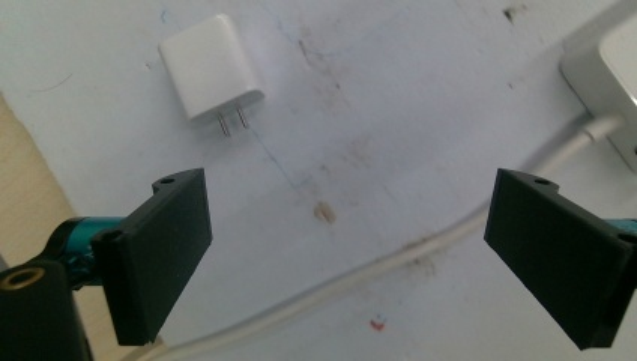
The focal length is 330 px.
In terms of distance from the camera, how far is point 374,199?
206mm

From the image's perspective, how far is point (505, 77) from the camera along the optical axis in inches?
7.79

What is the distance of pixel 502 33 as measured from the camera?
0.20 m

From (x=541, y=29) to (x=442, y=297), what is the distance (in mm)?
174

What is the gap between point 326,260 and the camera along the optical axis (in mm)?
209

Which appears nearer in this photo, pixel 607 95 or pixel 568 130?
pixel 607 95

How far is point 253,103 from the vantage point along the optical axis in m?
0.21

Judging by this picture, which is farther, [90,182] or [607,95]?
[90,182]

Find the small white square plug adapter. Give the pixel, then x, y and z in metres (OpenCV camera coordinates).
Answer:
(211, 66), at (-0.061, -0.065, 0.185)

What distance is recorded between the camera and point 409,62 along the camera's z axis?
20.2cm

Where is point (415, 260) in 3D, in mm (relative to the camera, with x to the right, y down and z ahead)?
(61, 50, 204)

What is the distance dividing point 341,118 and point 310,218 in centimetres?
6.7

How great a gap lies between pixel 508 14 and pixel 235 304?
9.86 inches

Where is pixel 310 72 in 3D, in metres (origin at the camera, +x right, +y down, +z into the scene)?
(-0.005, -0.068, 0.207)

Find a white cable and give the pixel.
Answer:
(391, 262)

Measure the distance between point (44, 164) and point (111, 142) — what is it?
52mm

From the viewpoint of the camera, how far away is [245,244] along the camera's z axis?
212 millimetres

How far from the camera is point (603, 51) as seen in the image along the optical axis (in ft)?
0.54

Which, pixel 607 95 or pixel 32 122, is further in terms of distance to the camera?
pixel 32 122
